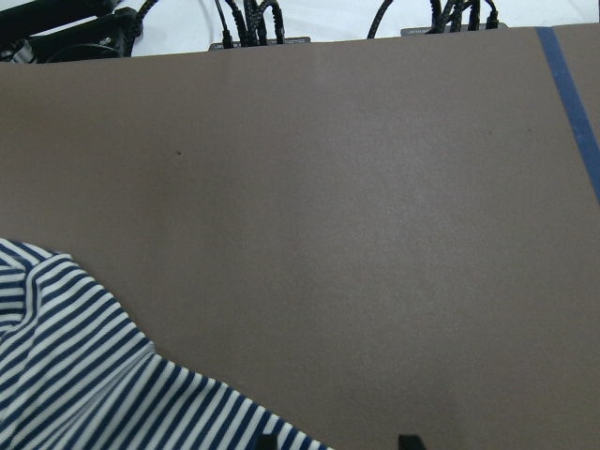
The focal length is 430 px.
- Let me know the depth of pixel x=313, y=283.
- It's about 20.0 cm away.
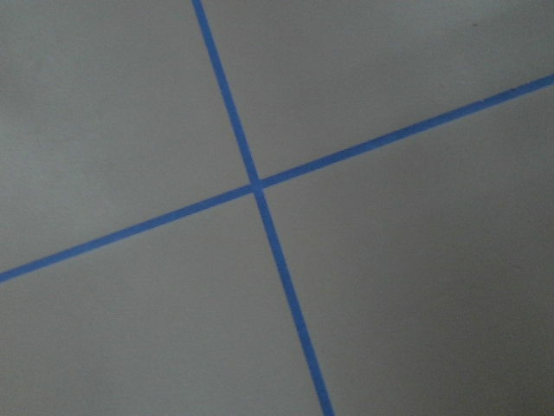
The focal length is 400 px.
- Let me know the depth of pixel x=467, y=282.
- It's about 37.6 cm away.
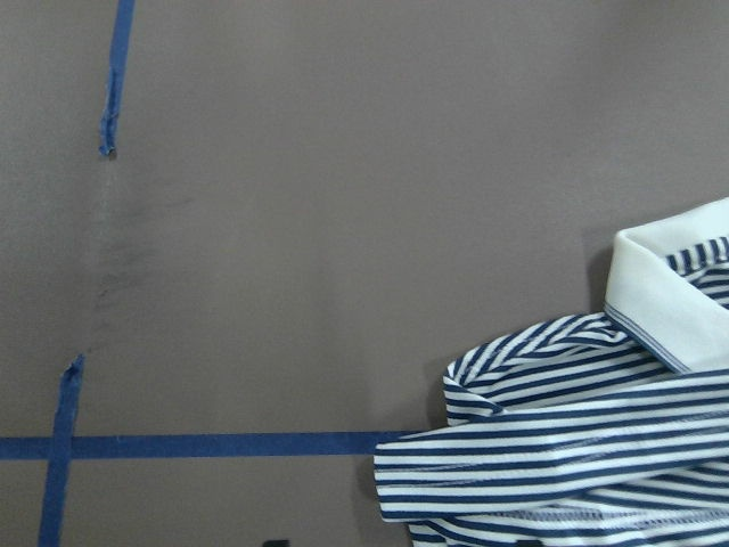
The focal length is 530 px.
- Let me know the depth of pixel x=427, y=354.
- It's about 24.9 cm away.
